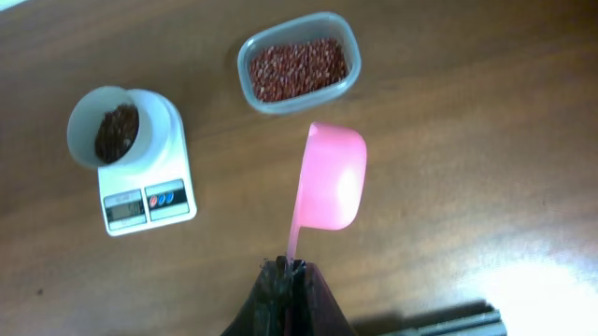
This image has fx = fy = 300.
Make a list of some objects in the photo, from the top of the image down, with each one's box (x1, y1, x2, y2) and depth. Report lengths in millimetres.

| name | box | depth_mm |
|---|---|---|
| clear plastic container | [237, 12, 362, 115] | 419 |
| red beans | [249, 38, 348, 102] | 436 |
| white digital kitchen scale | [67, 87, 197, 236] | 471 |

